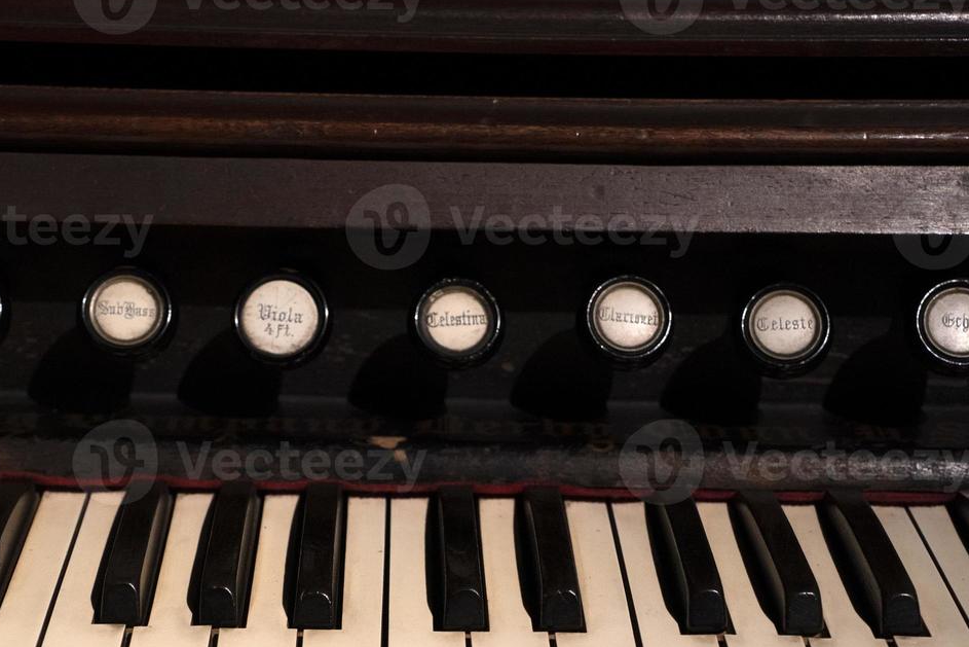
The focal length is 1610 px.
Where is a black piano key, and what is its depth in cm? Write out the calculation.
Location: (317, 560)
Endpoints: (310, 627), (322, 482)
Size in pixels = √((322 − 310)² + (627 − 482)²) = 145 px
Real size ≈ 3.8 cm
Distance from the camera = focal length × real size ÷ size in pixels = 1610 × 3.8 ÷ 145 = 42.2 cm
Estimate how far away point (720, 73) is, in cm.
45.0
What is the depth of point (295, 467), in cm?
46.3
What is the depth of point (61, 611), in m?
0.412
